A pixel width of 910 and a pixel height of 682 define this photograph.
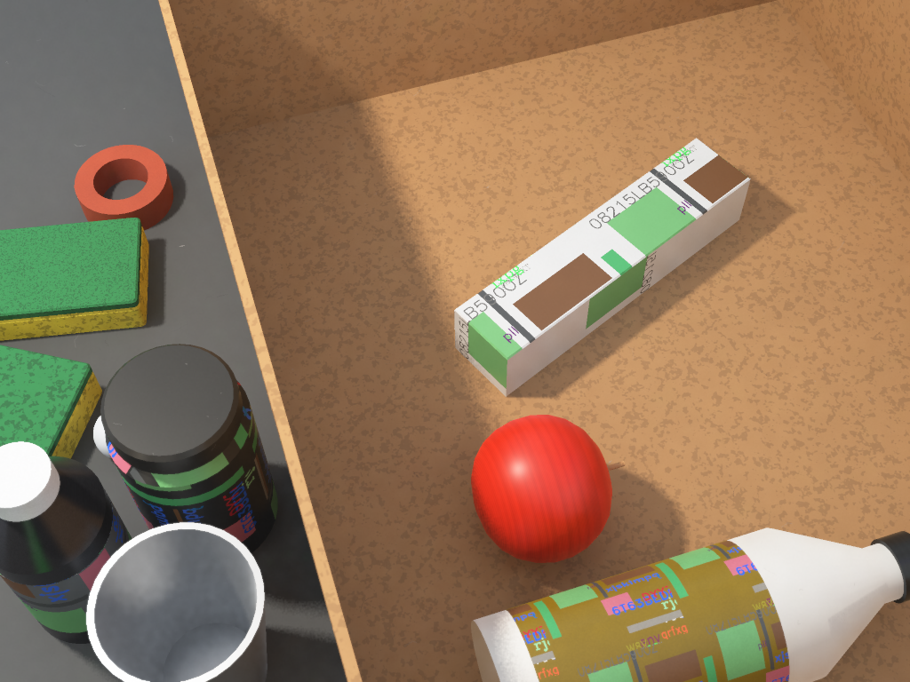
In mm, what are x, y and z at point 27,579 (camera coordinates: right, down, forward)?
(-181, 101, 519)

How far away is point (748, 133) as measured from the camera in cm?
75.4

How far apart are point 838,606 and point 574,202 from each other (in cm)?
29.6

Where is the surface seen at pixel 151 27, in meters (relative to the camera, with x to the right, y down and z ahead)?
(-0.202, -0.208, 0.818)

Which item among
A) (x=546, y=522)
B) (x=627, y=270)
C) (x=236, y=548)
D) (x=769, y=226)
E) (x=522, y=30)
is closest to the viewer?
(x=236, y=548)

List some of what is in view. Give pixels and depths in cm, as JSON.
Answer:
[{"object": "box", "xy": [599, 265], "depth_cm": 65.3}]

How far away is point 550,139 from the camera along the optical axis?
75.4 centimetres

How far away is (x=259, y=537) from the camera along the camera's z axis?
599 mm

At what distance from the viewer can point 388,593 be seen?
1.945 ft

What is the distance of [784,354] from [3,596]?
1.378ft

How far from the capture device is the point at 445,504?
24.35 inches

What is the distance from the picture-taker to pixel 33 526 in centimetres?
50.6

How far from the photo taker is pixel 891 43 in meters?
0.71

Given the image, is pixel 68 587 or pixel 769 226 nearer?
pixel 68 587

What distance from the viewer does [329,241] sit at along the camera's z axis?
0.71m

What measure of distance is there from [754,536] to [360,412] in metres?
0.22

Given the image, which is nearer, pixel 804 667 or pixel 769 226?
pixel 804 667
